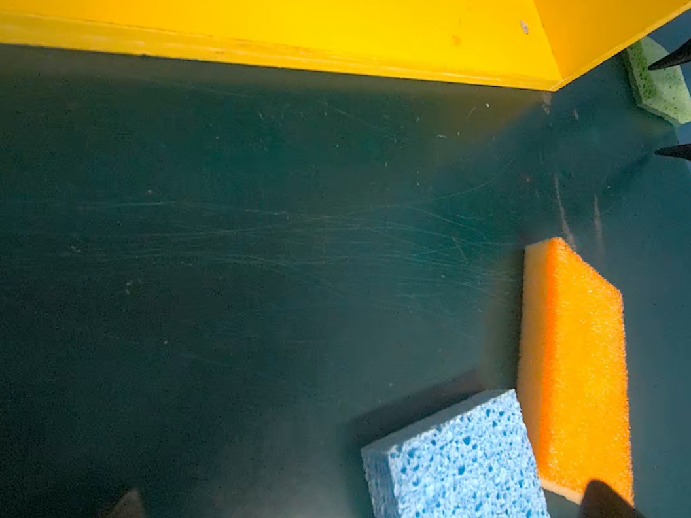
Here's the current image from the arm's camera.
(1) If a line-scan sensor read this frame column by column starting from the right edge, which would it capture first, the orange sponge located at (x=572, y=352) or the blue sponge located at (x=450, y=472)? Return JSON.
Solution: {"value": "the orange sponge"}
(2) A robot computes the horizontal offset from the orange sponge located at (x=572, y=352) to the blue sponge located at (x=450, y=472) in image pixels, with x increasing rightward. Is that offset positive or negative? Return JSON.
Solution: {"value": "negative"}
(3) Rejecting the object shown lower in the frame, which of the blue sponge located at (x=450, y=472) or the orange sponge located at (x=572, y=352) would be chosen? Return JSON.
Solution: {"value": "the orange sponge"}
